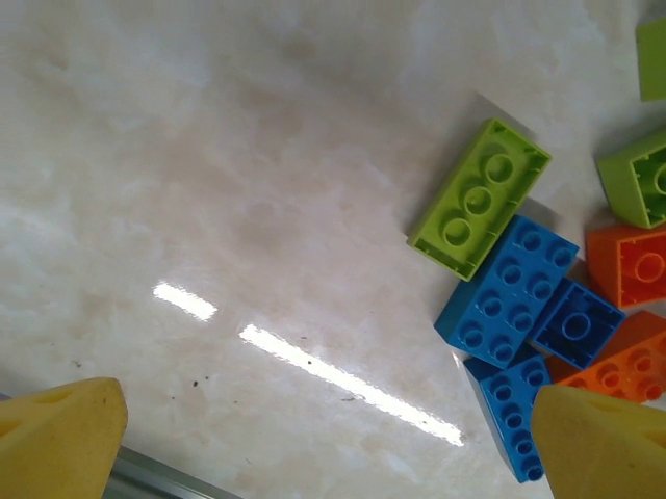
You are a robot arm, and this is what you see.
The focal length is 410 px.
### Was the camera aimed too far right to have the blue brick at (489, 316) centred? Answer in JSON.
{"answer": "no"}

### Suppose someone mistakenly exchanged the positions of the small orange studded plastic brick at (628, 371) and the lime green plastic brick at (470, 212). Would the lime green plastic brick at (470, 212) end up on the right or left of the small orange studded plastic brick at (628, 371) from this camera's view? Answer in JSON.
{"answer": "right"}

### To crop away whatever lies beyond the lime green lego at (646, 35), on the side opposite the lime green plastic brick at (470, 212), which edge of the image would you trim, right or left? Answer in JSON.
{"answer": "right"}

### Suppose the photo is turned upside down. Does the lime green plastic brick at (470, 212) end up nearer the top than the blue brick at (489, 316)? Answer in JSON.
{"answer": "no"}

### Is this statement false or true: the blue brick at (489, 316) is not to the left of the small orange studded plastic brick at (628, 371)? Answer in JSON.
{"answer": "false"}

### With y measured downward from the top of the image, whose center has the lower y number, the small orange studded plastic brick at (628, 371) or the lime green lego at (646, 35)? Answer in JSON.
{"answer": "the lime green lego"}

